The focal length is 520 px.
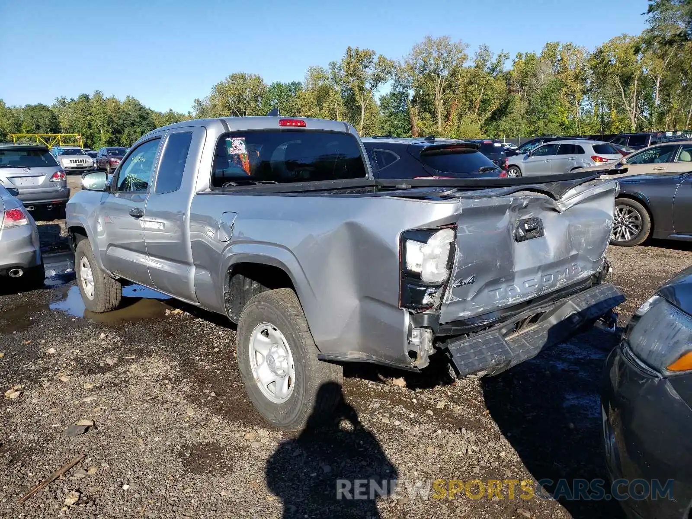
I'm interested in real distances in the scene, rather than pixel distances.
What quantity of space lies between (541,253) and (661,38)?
91.5 ft

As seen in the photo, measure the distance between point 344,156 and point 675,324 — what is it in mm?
3267

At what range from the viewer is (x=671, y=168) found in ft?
38.7

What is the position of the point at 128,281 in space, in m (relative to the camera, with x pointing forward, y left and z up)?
(5.51, 2.28, -0.23)

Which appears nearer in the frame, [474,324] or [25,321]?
[474,324]

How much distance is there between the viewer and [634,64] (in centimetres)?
3944

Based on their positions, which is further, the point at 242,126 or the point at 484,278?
the point at 242,126

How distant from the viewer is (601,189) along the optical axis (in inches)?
136

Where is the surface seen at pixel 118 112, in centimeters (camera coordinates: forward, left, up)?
(6500, 2816, 1825)

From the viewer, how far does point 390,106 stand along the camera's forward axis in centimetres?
5928

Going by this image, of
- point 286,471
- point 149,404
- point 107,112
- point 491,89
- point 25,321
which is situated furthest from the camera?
point 107,112

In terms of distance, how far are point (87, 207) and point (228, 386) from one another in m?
2.80

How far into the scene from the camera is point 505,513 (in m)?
2.55

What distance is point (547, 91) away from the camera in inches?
1999

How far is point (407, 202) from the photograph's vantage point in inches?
97.6

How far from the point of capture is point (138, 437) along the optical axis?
3.32 meters

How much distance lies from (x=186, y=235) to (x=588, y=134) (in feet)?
155

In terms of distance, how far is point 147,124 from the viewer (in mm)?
69312

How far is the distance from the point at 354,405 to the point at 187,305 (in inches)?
123

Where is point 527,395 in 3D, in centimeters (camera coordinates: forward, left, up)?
(372, -129, -96)

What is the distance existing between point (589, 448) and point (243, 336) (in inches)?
87.6

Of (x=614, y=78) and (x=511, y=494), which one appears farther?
(x=614, y=78)

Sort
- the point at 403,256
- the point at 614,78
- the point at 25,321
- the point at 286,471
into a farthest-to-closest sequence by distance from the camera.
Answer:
the point at 614,78, the point at 25,321, the point at 286,471, the point at 403,256
